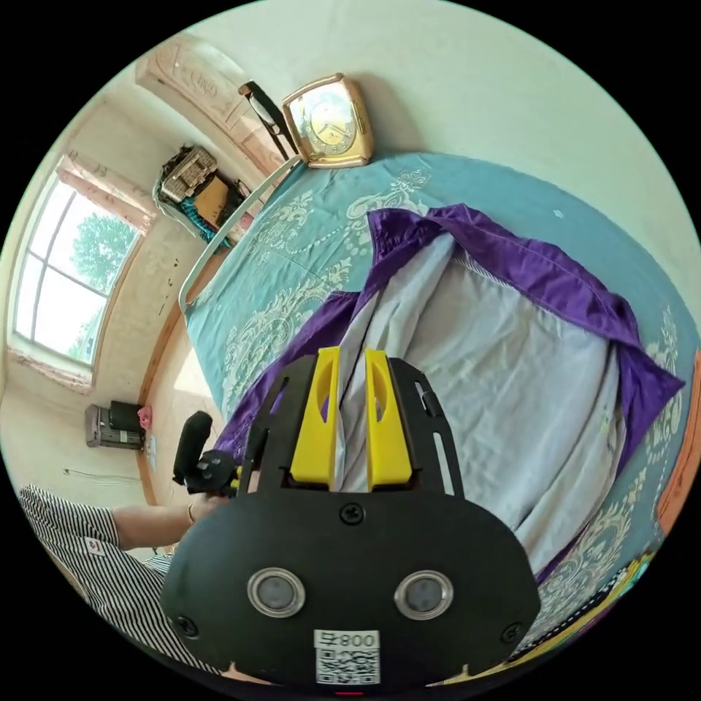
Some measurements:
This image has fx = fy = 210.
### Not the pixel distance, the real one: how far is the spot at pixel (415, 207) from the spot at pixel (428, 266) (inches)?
8 inches

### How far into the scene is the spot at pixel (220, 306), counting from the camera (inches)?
22 inches

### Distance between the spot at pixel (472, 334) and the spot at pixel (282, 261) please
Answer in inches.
19 inches

